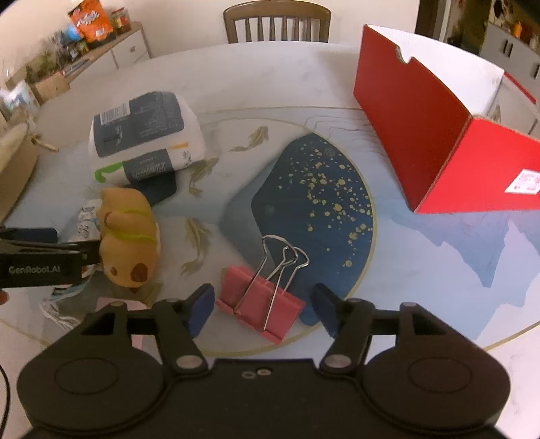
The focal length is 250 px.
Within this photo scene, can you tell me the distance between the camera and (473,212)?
0.616 ft

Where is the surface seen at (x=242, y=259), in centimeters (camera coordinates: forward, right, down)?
(18.2, -1.6, 2.0)

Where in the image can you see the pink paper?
(135, 307)

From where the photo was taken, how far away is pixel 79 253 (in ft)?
0.450

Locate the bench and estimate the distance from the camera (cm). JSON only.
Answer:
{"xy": [270, 74], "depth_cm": 33.2}

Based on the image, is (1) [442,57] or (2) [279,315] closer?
(2) [279,315]

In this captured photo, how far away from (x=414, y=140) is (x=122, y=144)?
26.4 cm

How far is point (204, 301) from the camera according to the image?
108 millimetres

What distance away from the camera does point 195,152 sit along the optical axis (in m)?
0.224

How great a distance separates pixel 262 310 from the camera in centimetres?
13.4

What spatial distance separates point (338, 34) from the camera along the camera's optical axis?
0.842 metres

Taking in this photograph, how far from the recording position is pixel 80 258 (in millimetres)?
136

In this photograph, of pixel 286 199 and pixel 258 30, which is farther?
pixel 258 30

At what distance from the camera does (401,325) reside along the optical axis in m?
0.071

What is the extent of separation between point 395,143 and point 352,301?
0.605ft

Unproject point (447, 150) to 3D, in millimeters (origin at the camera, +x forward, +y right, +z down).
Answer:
(131, 125, -55)

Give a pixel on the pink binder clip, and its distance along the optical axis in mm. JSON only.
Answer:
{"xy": [260, 307], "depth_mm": 134}

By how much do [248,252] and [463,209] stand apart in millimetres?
204

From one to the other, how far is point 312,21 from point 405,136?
3.138ft

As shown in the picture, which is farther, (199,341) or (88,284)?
(88,284)
